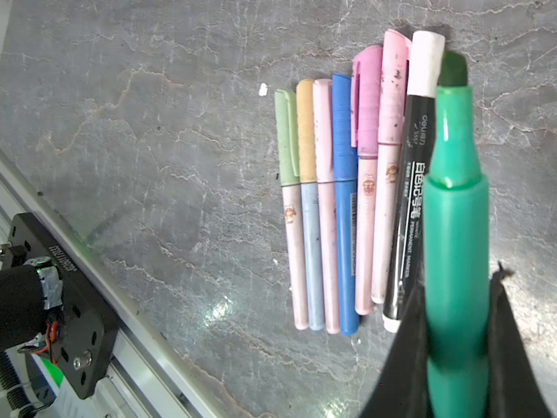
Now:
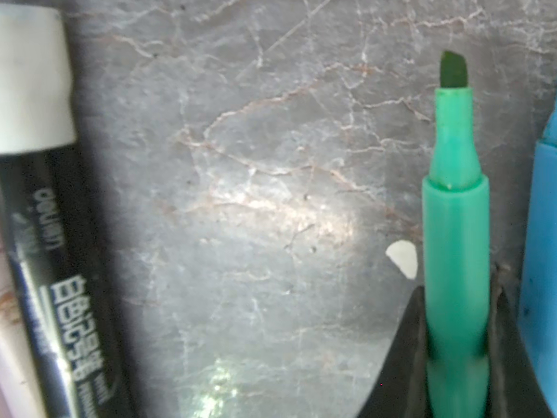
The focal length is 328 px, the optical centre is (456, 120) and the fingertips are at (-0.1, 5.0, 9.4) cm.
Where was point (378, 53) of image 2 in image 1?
out of view
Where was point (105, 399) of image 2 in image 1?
[416, 237]
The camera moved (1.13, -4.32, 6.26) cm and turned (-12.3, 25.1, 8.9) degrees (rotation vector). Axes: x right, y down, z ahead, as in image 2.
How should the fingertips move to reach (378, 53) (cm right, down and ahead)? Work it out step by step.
Same point in image 1: out of view, so can't triangulate
Depth by eye: about 8.8 cm
Right of the camera = (x - centre x) * depth / focal length = (378 - 456) * 8.8 / 328 = -2.1 cm
Down from the camera = (y - centre y) * depth / focal length = (53 - 120) * 8.8 / 328 = -1.8 cm
From the fingertips = (right, down, depth) - fingertips = (-2.1, -1.8, 8.8) - (-0.1, 5.0, 9.4) = (-2.0, -6.8, -0.6) cm
Is that point where the fingertips would close? no
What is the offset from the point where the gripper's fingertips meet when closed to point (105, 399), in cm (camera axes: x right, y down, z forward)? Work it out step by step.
Same point in image 1: (416, 237)
Lens distortion: small
Corrected for the turn = (416, 237) rotated by (12.3, -25.1, -8.9) degrees = (275, 190)
Parallax in y = 190 - 399 = -209 px
Pixels from centre = 190 - 120 = 70 px
Depth = (focal length * move down - pixels from centre * move ahead) / parallax = (328 * (-4.32) - 70 * 6.26) / (-209) = (-1416.96 - 438.2) / (-209) = -1855.16 / (-209) = 8.9 cm
Right of the camera: about -9.5 cm
Down from the camera: about 7.1 cm
From the fingertips = (right, down, depth) - fingertips = (-9.5, 7.1, 8.9) - (-0.1, 5.0, 9.4) = (-9.4, 2.1, -0.5) cm
Is that point where the fingertips would close? no
